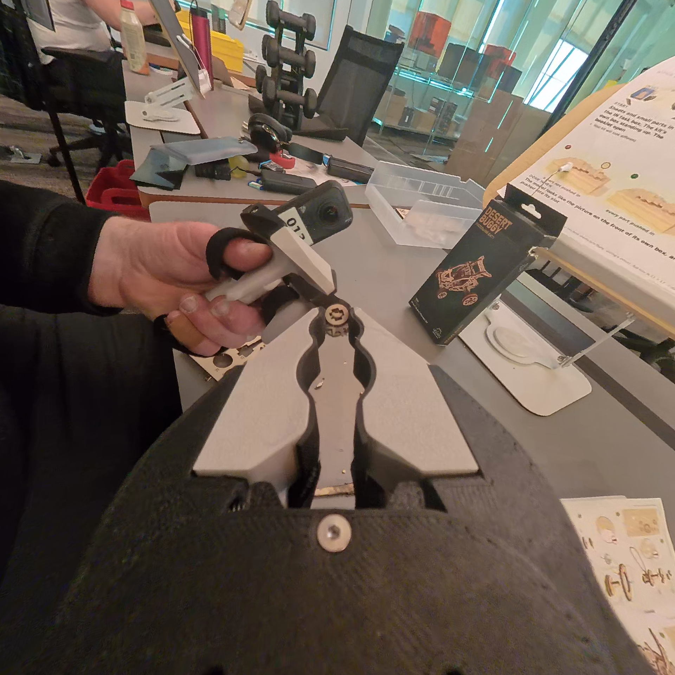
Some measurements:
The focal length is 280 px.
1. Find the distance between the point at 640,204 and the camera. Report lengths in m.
Looks like 0.321m.
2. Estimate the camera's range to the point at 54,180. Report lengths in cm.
It's about 169.0cm away.
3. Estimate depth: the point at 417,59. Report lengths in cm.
Roughly 427.7cm.
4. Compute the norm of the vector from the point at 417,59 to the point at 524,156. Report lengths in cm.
About 560.9cm apart.
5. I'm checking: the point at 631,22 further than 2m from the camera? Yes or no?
Yes
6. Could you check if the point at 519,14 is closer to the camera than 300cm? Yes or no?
No
